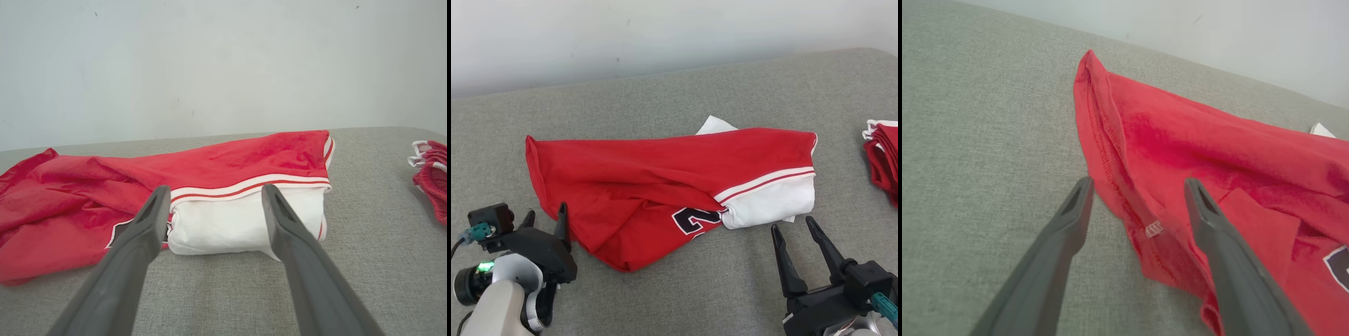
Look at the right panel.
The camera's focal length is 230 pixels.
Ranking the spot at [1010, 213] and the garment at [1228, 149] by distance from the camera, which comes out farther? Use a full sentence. Looking at the spot at [1010, 213] and the garment at [1228, 149], the one further back is the garment at [1228, 149].
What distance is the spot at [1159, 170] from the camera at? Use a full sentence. The scene depth at the spot at [1159, 170] is 0.170 m.
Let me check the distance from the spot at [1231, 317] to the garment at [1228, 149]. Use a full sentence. The distance separating the spot at [1231, 317] and the garment at [1228, 149] is roughly 0.128 m.
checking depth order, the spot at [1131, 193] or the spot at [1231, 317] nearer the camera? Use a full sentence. Looking at the spot at [1131, 193] and the spot at [1231, 317], the camera sits closer to the spot at [1231, 317].
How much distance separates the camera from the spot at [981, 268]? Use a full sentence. From the viewpoint of this photo, the spot at [981, 268] is 0.111 m away.
